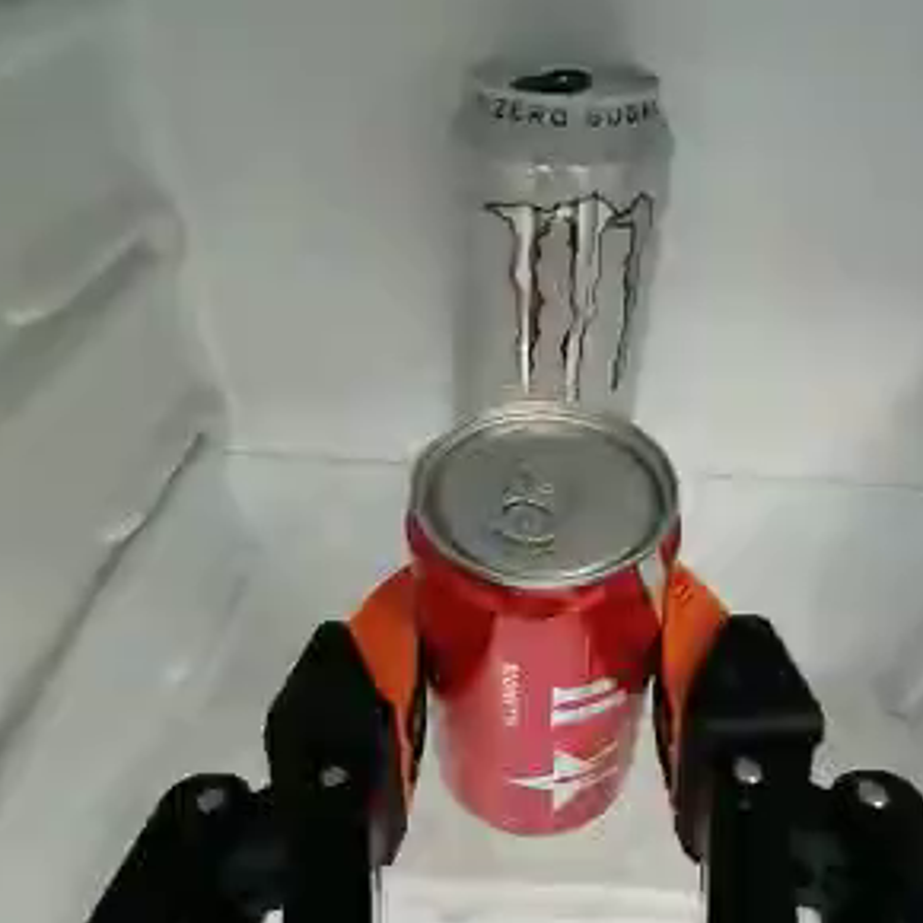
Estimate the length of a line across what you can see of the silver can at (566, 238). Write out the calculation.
Real span: about 5.6 cm
Edges: (466, 238), (657, 238)
Span in pixels = 657 - 466 = 191 px
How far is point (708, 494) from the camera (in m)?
0.345
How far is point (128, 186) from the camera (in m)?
0.256
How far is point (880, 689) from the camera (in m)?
0.414
